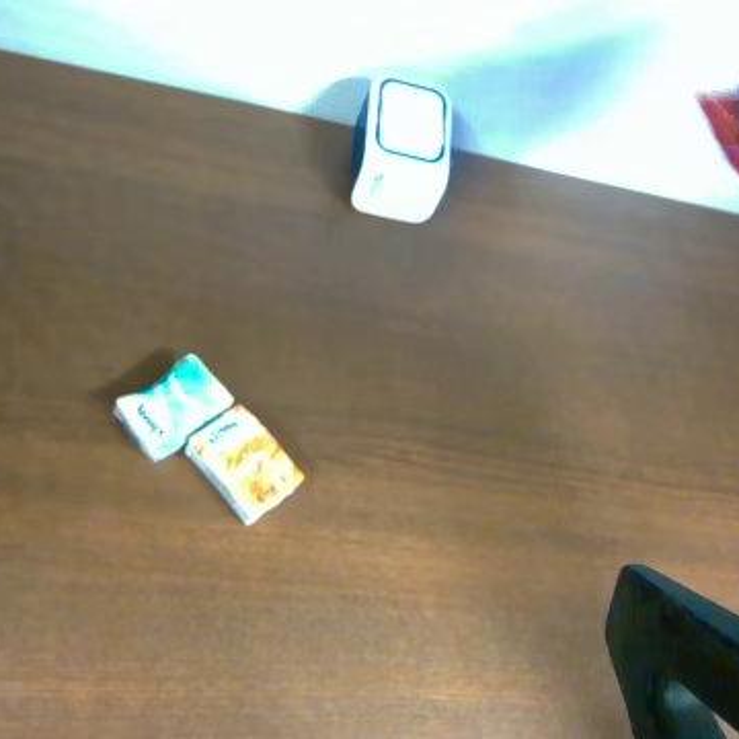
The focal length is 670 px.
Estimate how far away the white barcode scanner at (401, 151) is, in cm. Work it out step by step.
True span: about 13.9 cm
Endpoints: (395, 219), (409, 80)
Span in pixels = sqrt((409 - 395)^2 + (219 - 80)^2) = 140 px
Depth = focal length * true span / span in pixels = 670 * 13.9 / 140 = 66.5 cm
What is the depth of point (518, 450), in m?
0.588
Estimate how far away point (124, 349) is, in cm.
53.7
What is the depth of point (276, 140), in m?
0.711
